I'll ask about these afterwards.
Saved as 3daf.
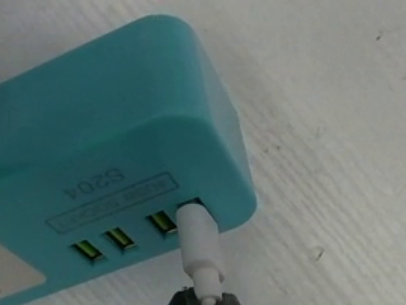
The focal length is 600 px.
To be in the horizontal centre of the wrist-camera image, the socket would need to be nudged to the right.
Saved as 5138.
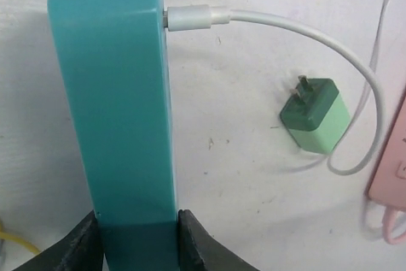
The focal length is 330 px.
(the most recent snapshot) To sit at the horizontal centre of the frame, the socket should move left.
